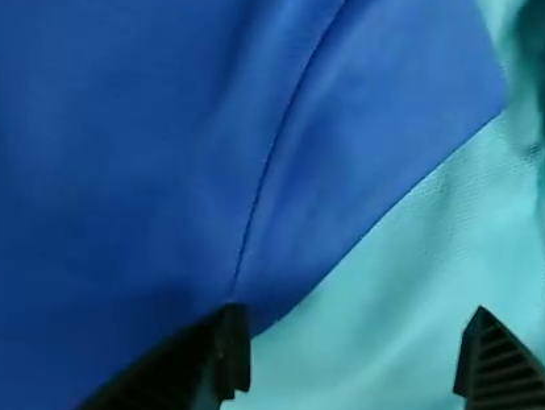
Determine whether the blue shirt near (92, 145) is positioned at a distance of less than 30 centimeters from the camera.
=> yes
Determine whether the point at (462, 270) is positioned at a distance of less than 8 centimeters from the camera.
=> no
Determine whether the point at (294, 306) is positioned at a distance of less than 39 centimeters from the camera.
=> yes
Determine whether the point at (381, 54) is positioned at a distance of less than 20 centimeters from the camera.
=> yes
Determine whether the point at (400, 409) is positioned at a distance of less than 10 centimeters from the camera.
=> no
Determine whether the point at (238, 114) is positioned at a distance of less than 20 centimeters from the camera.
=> yes
